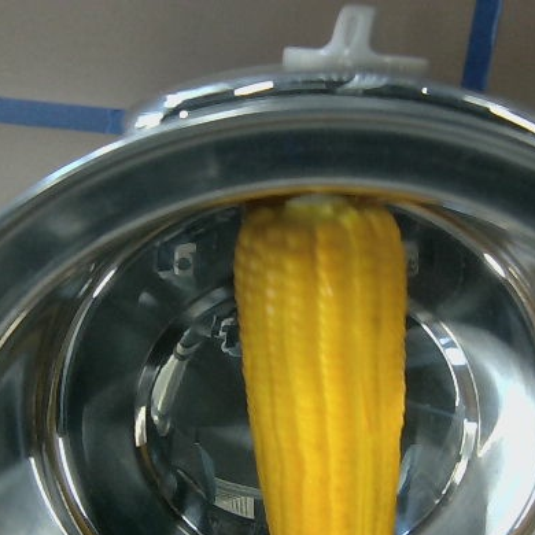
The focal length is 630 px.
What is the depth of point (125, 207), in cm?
13.2
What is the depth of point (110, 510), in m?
0.245
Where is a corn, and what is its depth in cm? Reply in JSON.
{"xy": [320, 268], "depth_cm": 17.0}
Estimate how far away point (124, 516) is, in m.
0.248
